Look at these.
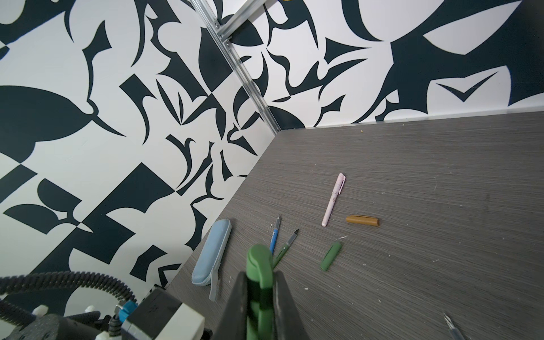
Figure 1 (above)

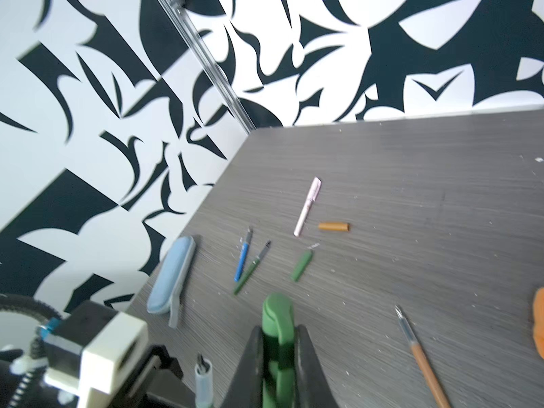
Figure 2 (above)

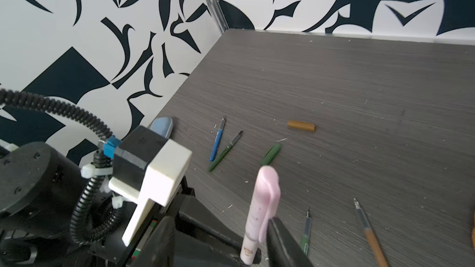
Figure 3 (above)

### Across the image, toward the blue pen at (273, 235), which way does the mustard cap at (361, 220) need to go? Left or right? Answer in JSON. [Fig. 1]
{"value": "left"}

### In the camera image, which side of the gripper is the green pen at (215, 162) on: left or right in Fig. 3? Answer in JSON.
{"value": "left"}

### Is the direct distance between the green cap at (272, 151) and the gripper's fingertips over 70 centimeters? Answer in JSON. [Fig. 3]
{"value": false}

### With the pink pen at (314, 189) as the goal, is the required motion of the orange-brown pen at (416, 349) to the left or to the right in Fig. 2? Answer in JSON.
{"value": "left"}

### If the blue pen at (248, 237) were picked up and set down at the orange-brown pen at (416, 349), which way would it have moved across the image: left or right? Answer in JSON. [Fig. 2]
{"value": "right"}

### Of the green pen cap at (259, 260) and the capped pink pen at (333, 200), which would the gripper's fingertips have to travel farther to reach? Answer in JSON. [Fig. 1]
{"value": "capped pink pen"}

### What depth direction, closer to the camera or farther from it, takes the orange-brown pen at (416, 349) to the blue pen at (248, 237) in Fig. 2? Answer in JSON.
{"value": "farther"}

